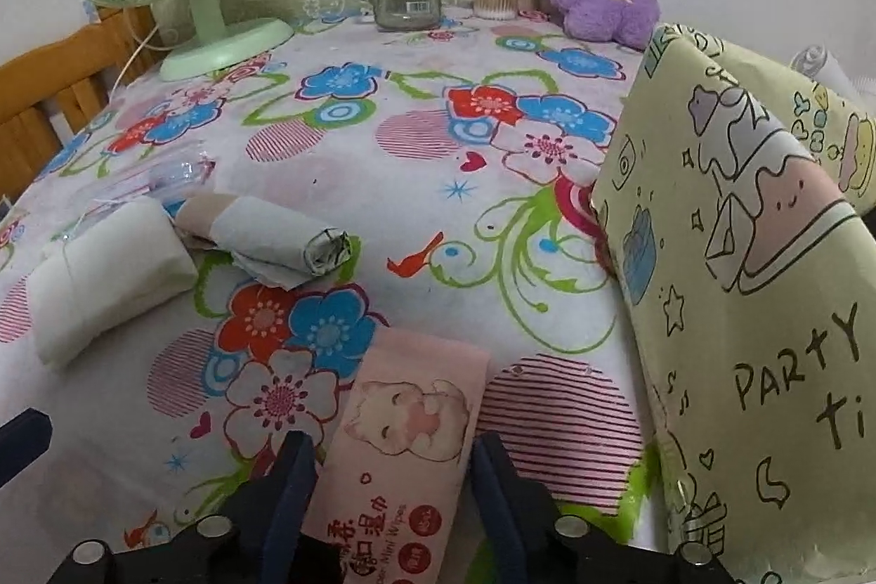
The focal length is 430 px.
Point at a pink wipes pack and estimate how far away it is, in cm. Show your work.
Location: (385, 498)
Edges: (325, 460), (458, 497)
Size in pixels = sqrt((458 - 325)^2 + (497 - 460)^2) = 138 px
Actual size: about 3.9 cm
Distance = focal length * actual size / size in pixels = 430 * 3.9 / 138 = 12.2 cm
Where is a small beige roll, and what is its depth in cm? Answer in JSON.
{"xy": [131, 261], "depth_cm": 16.7}
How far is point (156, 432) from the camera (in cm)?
13.9
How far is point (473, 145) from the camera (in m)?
0.23
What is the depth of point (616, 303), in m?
0.15
